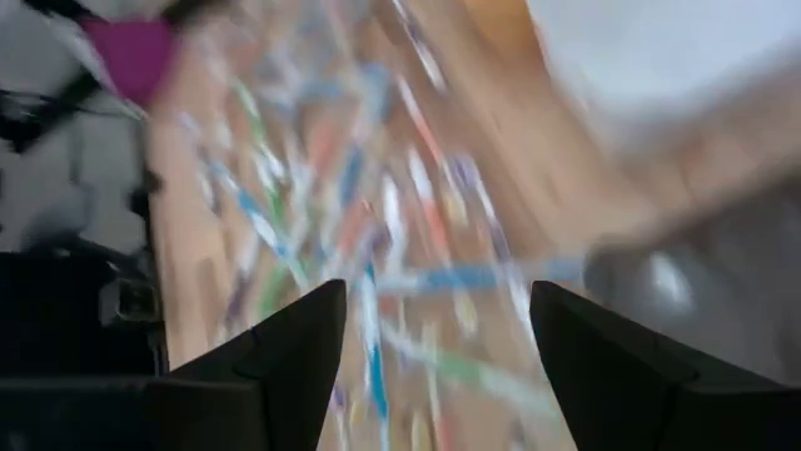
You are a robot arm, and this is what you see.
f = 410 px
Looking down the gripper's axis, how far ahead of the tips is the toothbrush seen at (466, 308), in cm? 18.5
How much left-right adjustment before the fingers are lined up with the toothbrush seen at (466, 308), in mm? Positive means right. +41
